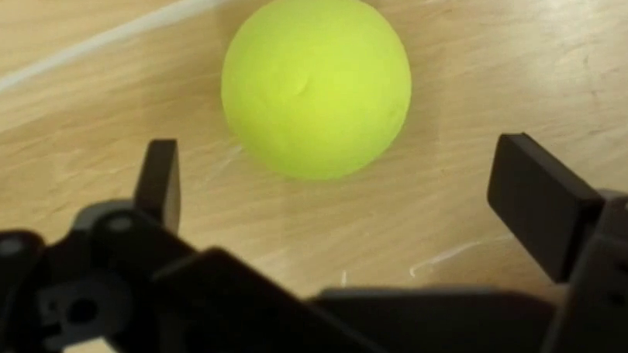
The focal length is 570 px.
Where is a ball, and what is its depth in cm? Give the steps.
Location: (315, 86)
Edges: (221, 86), (412, 86)
Apparent span = 412 - 221 = 191 px
True span: about 5.8 cm
Depth = focal length * true span / apparent span = 570 * 5.8 / 191 = 17.3 cm
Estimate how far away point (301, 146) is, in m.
0.17
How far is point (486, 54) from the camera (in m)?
0.21
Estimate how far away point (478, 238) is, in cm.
23.8
